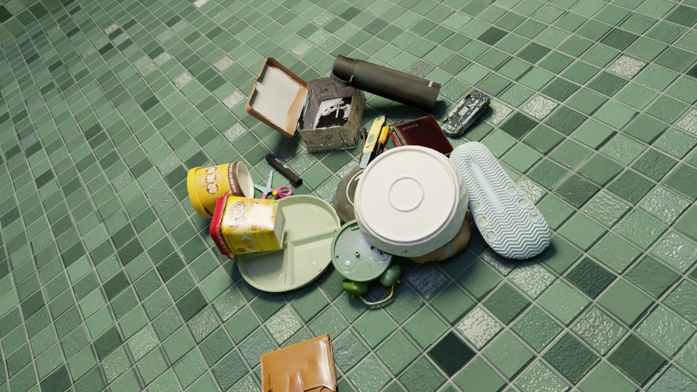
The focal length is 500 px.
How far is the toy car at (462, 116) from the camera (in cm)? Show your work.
Opposite edges: (485, 93), (445, 134)
Real size parallel to the image plane ≈ 12.3 cm
Size in pixels = √((485 - 445)² + (134 - 93)²) = 57 px
Depth = focal length × real size / size in pixels = 500 × 12.3 / 57 = 107.9 cm
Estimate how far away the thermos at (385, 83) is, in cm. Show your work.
Opposite edges: (333, 64), (436, 99)
Real size parallel to the image plane ≈ 24.5 cm
Size in pixels = √((436 - 333)² + (99 - 64)²) = 109 px
Depth = focal length × real size / size in pixels = 500 × 24.5 / 109 = 112.4 cm
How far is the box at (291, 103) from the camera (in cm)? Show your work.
Opposite edges: (251, 89), (359, 131)
Real size parallel to the image plane ≈ 27.4 cm
Size in pixels = √((359 - 251)² + (131 - 89)²) = 116 px
Depth = focal length × real size / size in pixels = 500 × 27.4 / 116 = 118.1 cm
